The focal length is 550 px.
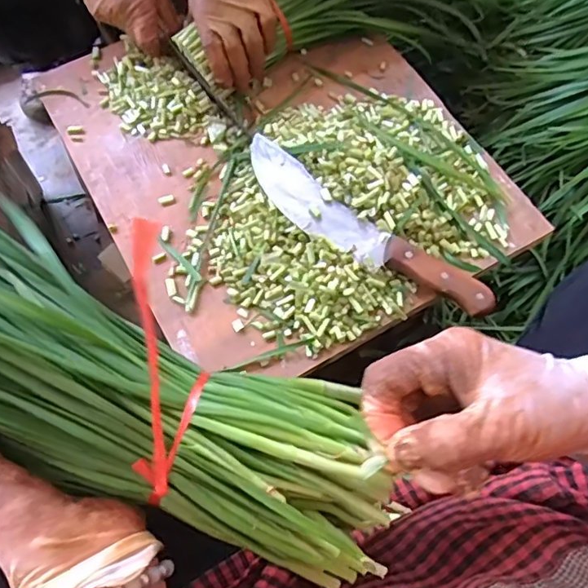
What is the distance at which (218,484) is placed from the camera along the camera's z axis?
27.8 centimetres

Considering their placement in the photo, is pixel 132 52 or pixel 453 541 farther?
pixel 132 52

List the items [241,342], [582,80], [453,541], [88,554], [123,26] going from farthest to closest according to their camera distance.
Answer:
[582,80]
[123,26]
[241,342]
[453,541]
[88,554]

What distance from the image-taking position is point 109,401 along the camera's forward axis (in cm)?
26.9

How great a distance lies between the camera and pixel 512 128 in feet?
2.480

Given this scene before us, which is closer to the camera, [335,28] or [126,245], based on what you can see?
[126,245]

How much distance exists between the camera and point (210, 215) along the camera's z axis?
0.605 meters

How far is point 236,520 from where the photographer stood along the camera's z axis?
280mm

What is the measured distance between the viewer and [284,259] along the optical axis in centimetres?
57.7

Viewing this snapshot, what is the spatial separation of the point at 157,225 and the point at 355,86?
292mm

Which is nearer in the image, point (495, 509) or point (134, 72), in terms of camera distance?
point (495, 509)

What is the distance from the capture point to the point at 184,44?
2.043 ft

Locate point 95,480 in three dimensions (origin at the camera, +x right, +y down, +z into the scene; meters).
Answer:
(-0.103, 0.097, 0.285)

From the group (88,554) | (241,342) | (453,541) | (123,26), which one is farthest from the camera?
(123,26)

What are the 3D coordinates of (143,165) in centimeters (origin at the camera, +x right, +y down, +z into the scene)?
(-17.5, -15.0, 64.0)

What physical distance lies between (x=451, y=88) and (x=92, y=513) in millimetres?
743

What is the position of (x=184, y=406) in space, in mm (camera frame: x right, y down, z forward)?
(-57, 58, 284)

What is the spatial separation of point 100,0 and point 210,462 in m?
0.576

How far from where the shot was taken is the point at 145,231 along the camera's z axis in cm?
60.5

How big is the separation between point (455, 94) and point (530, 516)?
634 mm

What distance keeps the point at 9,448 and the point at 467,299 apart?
1.376 ft

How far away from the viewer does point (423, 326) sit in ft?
2.595

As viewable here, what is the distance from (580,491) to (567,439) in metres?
0.130
